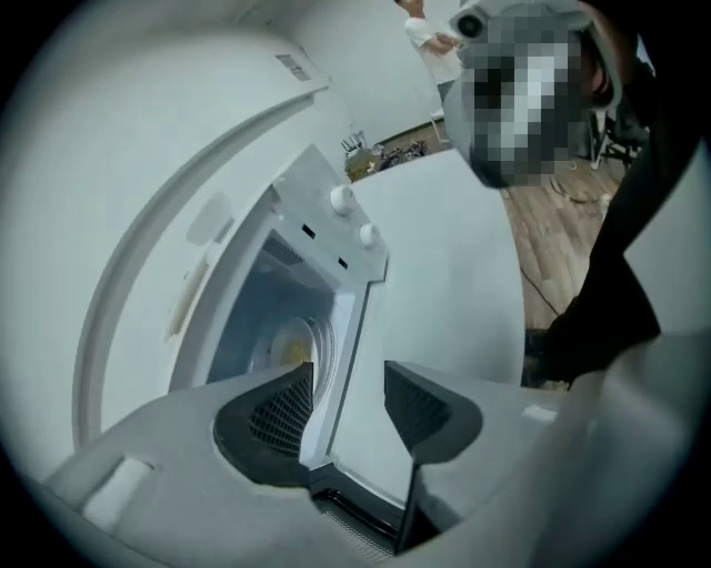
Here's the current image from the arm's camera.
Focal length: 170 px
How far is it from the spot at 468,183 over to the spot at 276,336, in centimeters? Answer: 60.3 cm
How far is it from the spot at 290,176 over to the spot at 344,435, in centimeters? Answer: 38.8 cm
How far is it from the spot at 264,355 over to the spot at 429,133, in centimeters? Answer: 346.9 cm
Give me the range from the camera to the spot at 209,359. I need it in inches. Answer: 4.4 in
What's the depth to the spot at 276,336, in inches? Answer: 14.6 in
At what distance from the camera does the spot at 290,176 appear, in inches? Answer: 6.3 in
